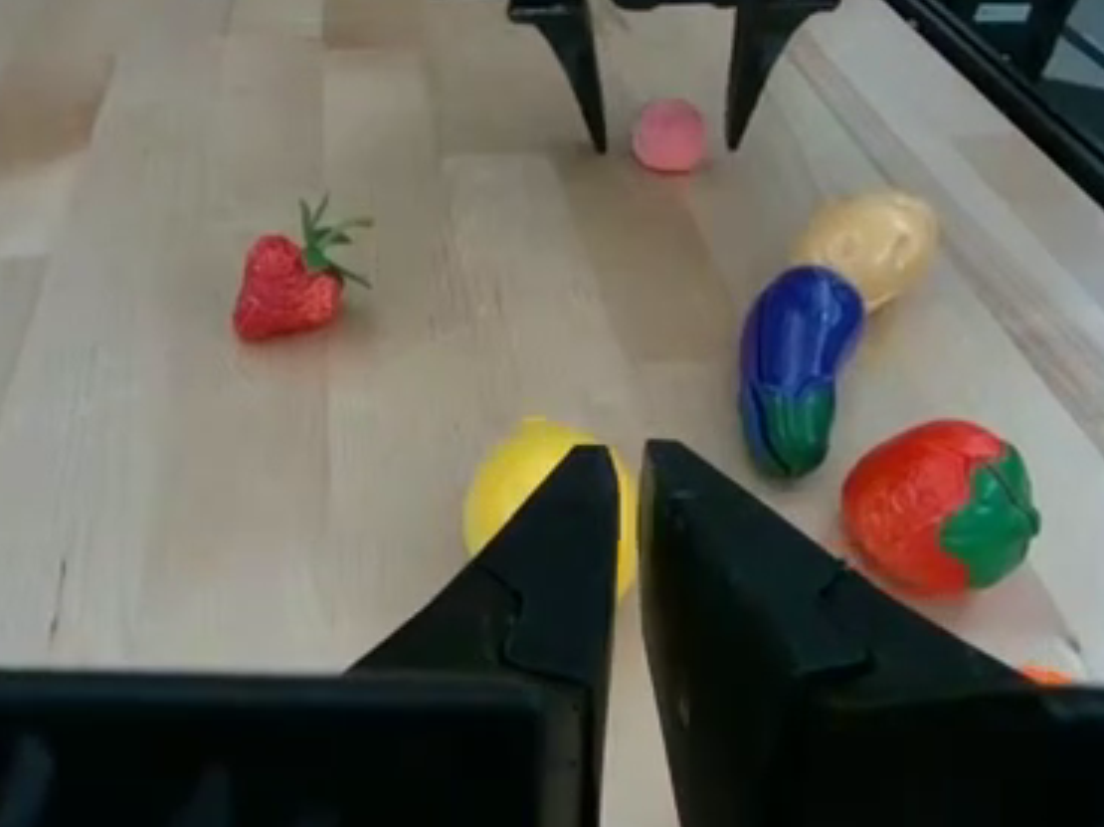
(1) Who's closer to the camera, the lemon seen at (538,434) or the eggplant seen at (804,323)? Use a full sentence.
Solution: Between the lemon seen at (538,434) and the eggplant seen at (804,323), the one that comes first in depth is the lemon.
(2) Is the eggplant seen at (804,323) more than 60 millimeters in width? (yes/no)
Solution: no
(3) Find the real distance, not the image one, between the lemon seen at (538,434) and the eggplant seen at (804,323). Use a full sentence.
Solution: The vector from the lemon seen at (538,434) to the eggplant seen at (804,323) has a length of 9.8 centimeters.
